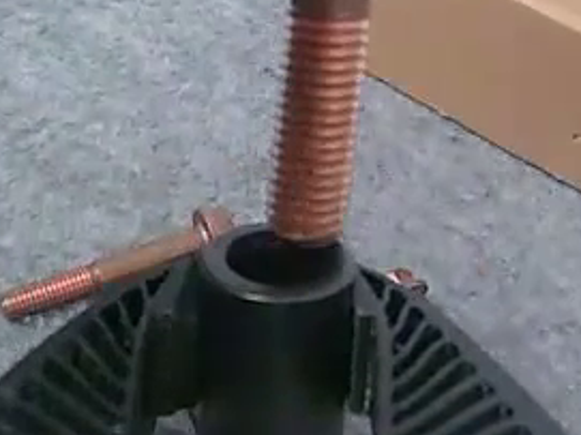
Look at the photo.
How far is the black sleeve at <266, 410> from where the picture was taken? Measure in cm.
11.1 centimetres
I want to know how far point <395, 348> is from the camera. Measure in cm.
10.9 centimetres
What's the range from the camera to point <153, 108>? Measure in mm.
365 millimetres
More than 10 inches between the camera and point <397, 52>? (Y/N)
Y
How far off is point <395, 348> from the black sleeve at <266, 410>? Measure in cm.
1.6 centimetres
